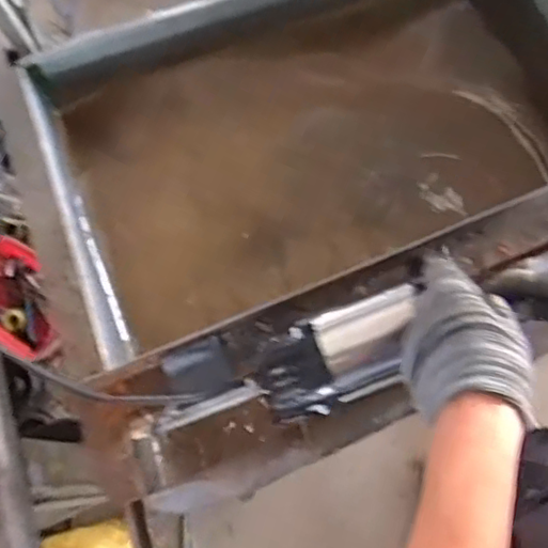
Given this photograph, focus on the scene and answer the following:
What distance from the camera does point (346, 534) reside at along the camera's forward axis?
50.70 inches

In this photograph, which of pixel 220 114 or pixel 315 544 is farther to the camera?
pixel 315 544

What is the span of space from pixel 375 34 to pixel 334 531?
937mm

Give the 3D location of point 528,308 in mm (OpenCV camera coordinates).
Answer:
(241, 31, 583)

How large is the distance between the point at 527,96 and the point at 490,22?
0.133 meters

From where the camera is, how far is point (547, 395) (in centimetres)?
140.5

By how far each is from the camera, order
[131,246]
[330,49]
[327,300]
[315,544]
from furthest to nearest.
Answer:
[315,544], [330,49], [131,246], [327,300]

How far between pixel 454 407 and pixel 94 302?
1.450 ft

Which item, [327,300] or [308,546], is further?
[308,546]

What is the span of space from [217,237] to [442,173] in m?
0.311

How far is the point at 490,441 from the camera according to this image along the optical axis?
39.4 centimetres

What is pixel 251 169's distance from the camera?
0.838 meters

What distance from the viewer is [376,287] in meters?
0.666

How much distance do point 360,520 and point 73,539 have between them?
55.1 cm

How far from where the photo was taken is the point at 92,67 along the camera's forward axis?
33.90 inches

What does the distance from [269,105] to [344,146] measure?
4.66 inches

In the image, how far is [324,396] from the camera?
58.1 cm

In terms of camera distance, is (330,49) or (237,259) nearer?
(237,259)

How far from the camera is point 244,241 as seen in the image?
2.754 ft

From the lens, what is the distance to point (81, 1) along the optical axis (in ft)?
5.638

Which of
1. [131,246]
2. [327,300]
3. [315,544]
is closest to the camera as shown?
[327,300]

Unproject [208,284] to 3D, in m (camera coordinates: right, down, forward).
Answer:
(-0.082, 0.010, 0.827)

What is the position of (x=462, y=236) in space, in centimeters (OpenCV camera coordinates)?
(21.4, -4.4, 69.6)
